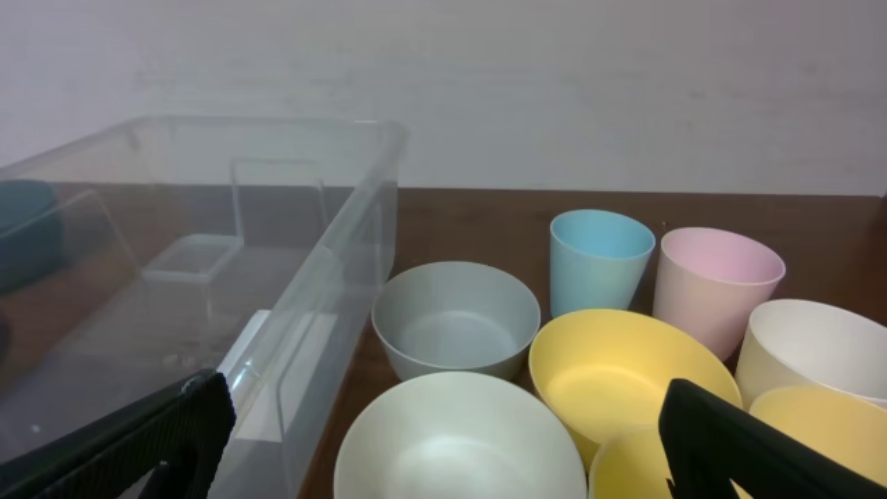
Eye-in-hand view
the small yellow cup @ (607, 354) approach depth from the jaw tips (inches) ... 8
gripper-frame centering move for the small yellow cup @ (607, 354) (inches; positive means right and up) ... (+5, -5)
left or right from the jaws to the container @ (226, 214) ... left
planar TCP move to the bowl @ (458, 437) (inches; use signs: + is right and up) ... (+0, -6)
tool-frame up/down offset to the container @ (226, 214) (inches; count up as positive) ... -4
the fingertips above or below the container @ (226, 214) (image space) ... below
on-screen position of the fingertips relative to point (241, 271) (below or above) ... below
